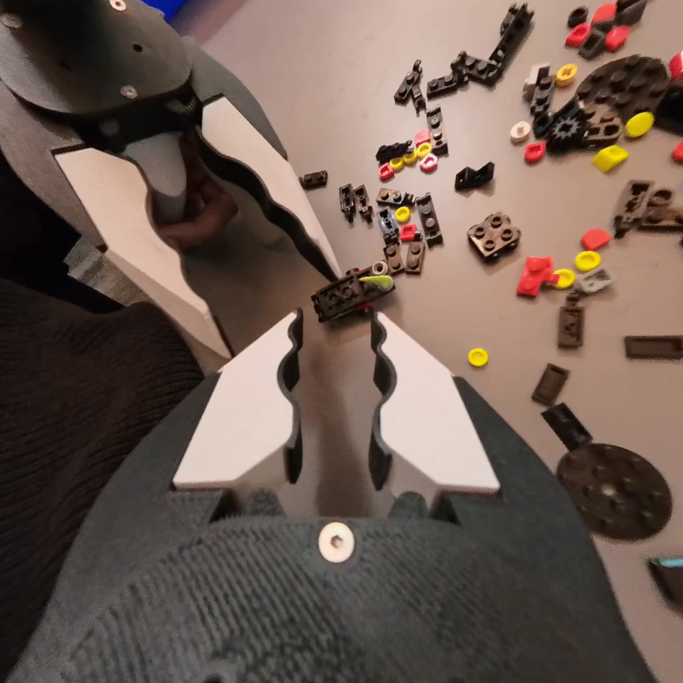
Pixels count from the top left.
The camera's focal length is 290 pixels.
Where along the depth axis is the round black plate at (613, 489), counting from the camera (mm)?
~108 millimeters
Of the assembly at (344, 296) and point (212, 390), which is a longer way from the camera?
The assembly at (344, 296)
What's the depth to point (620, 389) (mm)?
~115 millimeters
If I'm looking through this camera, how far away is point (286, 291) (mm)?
~190 millimeters
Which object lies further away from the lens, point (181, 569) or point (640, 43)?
Point (640, 43)
